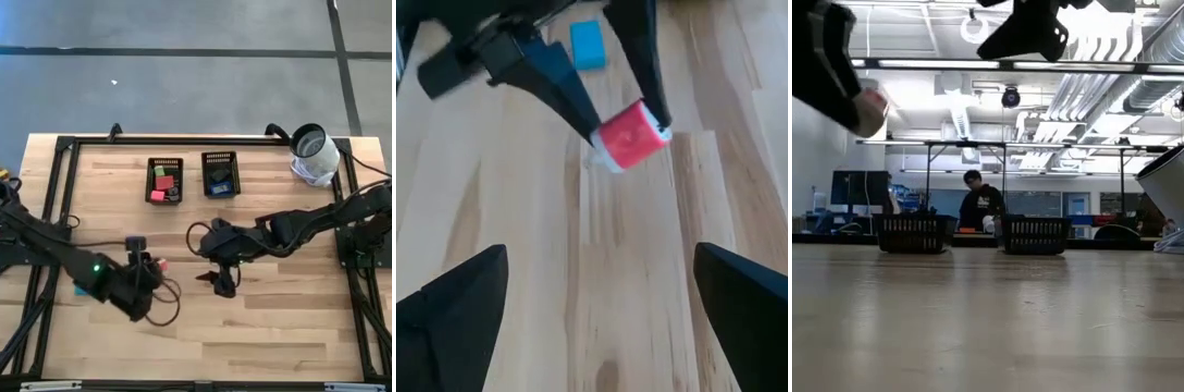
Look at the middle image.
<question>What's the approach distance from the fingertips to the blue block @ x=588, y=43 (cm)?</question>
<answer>34.8</answer>
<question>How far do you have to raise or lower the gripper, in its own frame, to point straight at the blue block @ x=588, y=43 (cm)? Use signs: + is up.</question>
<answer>+8.0</answer>
